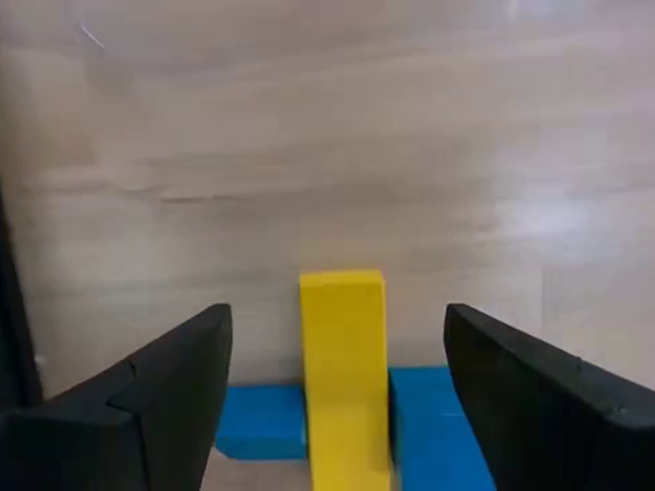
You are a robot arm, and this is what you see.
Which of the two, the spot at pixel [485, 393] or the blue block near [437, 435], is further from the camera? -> the blue block near [437, 435]
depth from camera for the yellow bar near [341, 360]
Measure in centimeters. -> 12.9 centimeters
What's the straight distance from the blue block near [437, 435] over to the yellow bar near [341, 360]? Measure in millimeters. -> 32 millimeters
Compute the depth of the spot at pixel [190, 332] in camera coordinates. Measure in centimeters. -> 8.5 centimeters
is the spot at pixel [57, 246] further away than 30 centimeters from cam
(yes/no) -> no
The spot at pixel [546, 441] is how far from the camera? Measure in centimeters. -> 7.2 centimeters
